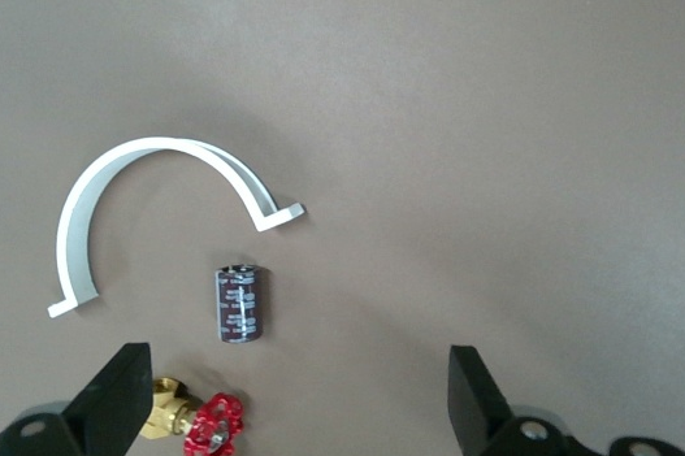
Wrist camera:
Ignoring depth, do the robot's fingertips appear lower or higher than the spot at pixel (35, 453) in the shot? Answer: Higher.
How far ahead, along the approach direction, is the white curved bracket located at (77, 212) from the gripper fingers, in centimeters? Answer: 19.5 cm.
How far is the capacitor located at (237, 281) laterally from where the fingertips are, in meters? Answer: 0.052 m to the left.
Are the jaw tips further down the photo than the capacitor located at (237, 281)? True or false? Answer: True.
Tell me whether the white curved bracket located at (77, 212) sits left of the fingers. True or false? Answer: True.
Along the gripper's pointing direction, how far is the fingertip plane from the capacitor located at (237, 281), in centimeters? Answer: 16.4 cm.
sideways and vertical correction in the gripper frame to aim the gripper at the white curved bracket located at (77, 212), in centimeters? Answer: 17.1 cm to the left, 2.4 cm up.
